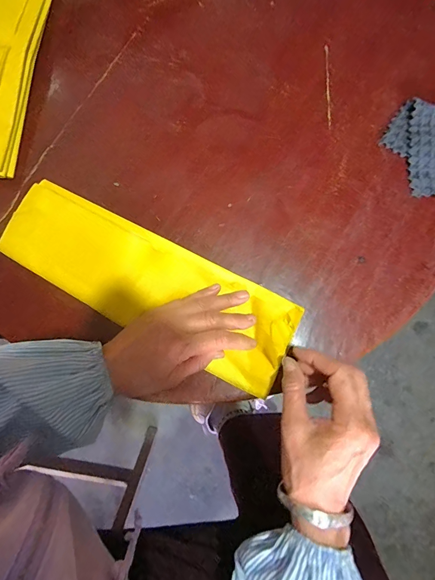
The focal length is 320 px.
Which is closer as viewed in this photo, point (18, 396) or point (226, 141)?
point (18, 396)

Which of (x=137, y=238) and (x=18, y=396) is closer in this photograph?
(x=18, y=396)

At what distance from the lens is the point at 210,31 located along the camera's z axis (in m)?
0.43

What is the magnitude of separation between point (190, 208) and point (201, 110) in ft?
0.47

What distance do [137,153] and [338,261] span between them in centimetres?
28.8

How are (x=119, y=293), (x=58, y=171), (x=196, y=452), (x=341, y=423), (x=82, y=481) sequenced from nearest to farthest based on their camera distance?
(x=341, y=423) < (x=119, y=293) < (x=58, y=171) < (x=82, y=481) < (x=196, y=452)

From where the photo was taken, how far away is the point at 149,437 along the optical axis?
0.78 meters

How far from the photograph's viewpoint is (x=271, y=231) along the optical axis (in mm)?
396

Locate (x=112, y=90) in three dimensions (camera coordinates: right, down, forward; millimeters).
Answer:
(-146, -278, 411)

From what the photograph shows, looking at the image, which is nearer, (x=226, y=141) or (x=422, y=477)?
(x=226, y=141)

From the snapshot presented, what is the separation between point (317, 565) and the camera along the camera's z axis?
269 millimetres

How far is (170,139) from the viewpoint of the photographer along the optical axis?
40.9cm

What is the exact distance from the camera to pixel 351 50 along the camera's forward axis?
16.89 inches

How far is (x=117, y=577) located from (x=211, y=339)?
7.32 inches

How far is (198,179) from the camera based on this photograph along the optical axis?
15.93 inches

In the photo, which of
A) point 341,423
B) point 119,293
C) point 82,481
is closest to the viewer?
point 341,423

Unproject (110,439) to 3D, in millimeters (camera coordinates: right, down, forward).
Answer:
(-265, 357, 807)

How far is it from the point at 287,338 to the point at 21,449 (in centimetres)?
25.9

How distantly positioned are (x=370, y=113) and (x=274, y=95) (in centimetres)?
12.8

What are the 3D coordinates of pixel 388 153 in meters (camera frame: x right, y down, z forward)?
(0.214, -0.175, 0.408)

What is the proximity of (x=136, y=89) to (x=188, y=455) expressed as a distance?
0.81 meters

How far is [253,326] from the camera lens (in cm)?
36.9

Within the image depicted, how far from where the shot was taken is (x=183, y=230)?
0.39m
